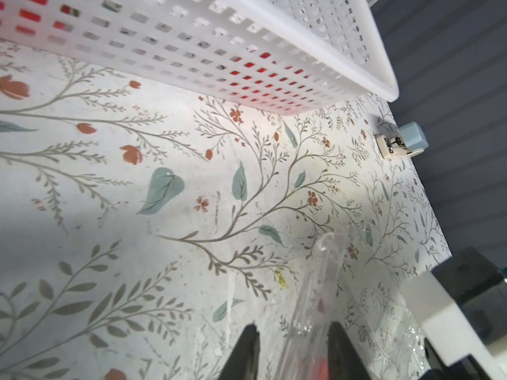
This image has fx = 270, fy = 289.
Q1. In this camera frame, is the white basket near (277, 48) above or below where the gripper is pointing, i.e. should it move up or down?
A1. up

Q2. The white basket near (277, 48) sideways from the fingers: how far?
A2. 0.8 cm left

Q3. Would the white basket near (277, 48) remain out ahead of the end effector after it moves 20 cm forward? Answer yes or no.
A3. no

